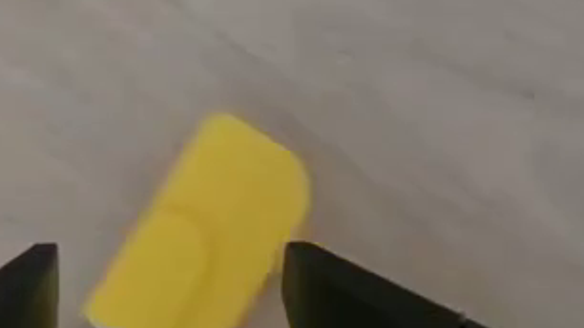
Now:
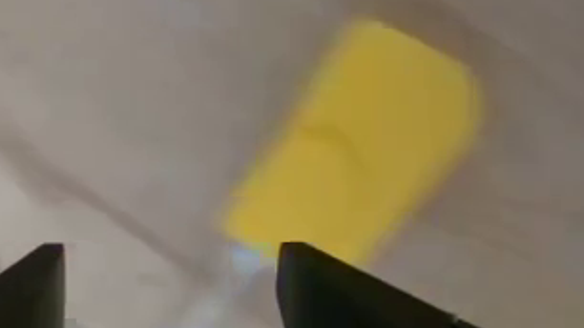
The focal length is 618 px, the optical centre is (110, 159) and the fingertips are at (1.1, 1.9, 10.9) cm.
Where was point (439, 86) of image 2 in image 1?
[279, 171]
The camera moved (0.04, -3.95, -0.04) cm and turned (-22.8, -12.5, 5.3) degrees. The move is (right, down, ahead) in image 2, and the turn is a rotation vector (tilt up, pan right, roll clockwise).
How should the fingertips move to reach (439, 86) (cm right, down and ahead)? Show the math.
Match in image 1: (279, 171)
Lens distortion: small
With the camera's turn undone = (279, 171) rotated by (22.8, 12.5, -5.3) degrees = (448, -126)
Parallax in y = -126 - 86 = -212 px
Pixels from centre = -126 - 159 = -285 px
Depth = (focal length · move down - pixels from centre · move ahead) / parallax = (618 · (-3.95) - (-285) · (-0.04)) / (-212) = (-2441.1 - 11.4) / (-212) = -2452.5 / (-212) = 11.6 cm
Right of the camera = (x - centre x) · depth / focal length = (439 - 110) · 11.6 / 618 = 6.2 cm
Down from the camera = (y - centre y) · depth / focal length = (86 - 159) · 11.6 / 618 = -1.4 cm
Offset = (right, down, depth) - fingertips = (6.2, -1.4, 11.6) - (1.1, 1.9, 10.9) = (5.1, -3.3, 0.7) cm
If I closed now, would that point be between the fingertips? no
